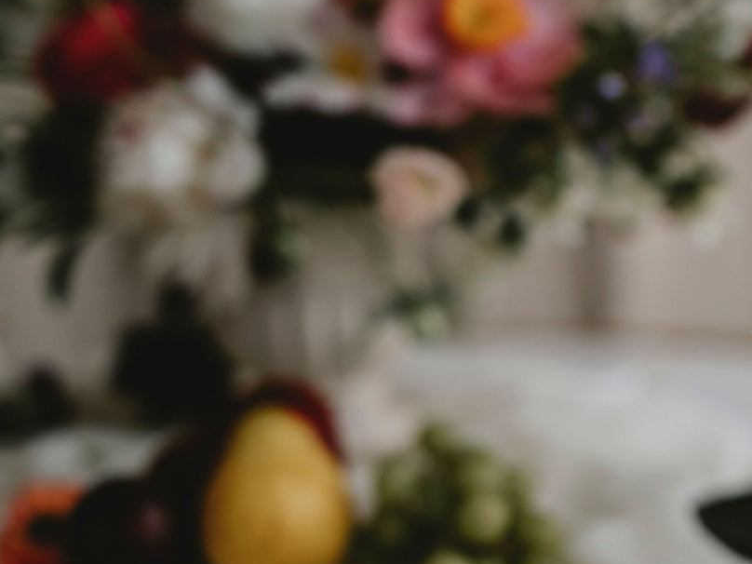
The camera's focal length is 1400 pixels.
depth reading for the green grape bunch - 575 millimetres
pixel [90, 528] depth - 569 millimetres
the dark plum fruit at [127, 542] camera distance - 568 millimetres
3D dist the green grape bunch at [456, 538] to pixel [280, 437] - 87 millimetres
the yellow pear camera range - 566 millimetres
